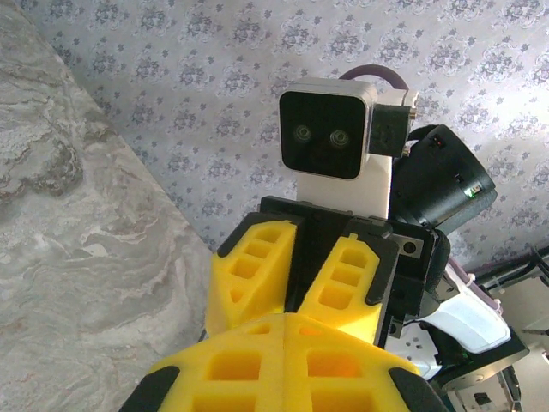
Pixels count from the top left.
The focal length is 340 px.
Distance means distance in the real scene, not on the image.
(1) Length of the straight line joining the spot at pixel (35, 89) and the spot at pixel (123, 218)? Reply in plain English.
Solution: Just about 0.228 meters.
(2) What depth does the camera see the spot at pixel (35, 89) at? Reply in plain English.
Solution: The spot at pixel (35, 89) sits about 0.494 meters away.
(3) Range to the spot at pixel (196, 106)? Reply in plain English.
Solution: It's roughly 0.651 meters from the lens.
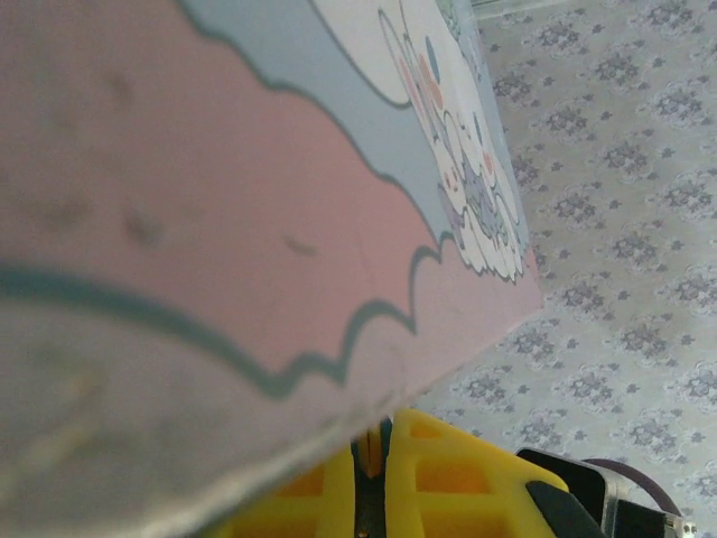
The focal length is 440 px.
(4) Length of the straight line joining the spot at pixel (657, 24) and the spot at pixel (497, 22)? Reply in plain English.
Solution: Just about 0.197 meters.
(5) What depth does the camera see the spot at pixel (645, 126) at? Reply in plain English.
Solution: The spot at pixel (645, 126) sits about 0.554 meters away.
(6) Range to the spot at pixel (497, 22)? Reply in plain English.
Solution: It's roughly 0.607 meters from the lens.
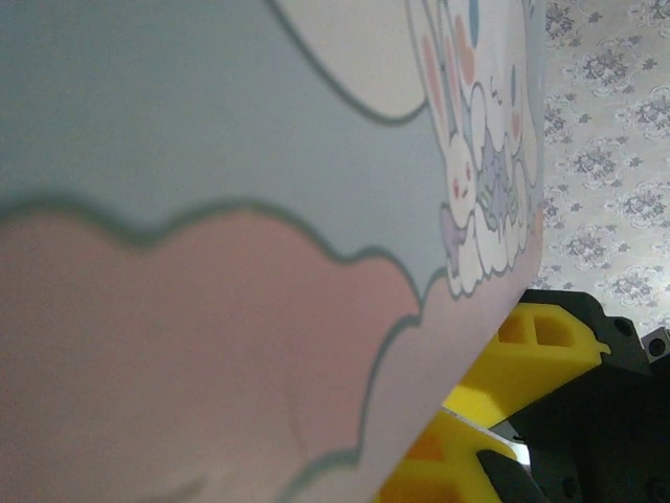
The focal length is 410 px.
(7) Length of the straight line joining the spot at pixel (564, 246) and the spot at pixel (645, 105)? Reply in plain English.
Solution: Just about 0.200 meters.
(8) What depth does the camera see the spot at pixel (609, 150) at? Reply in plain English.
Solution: The spot at pixel (609, 150) sits about 0.530 meters away.
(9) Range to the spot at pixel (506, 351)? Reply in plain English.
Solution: It's roughly 0.117 meters from the lens.
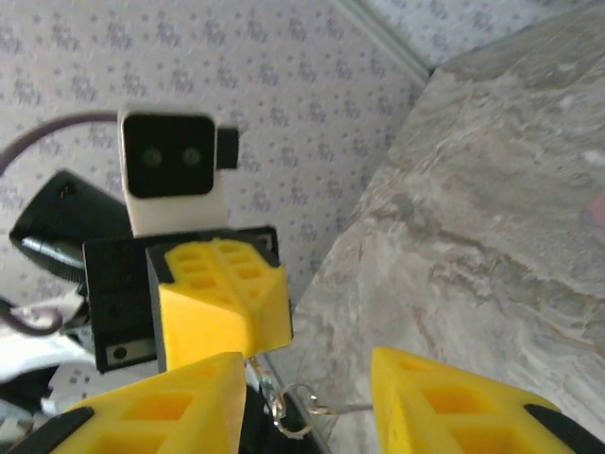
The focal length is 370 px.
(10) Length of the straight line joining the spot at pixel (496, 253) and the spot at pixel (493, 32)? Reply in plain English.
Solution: Just about 0.486 meters.
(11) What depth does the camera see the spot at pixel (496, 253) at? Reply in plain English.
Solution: The spot at pixel (496, 253) sits about 0.427 meters away.
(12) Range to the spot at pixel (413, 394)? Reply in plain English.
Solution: It's roughly 0.067 meters from the lens.
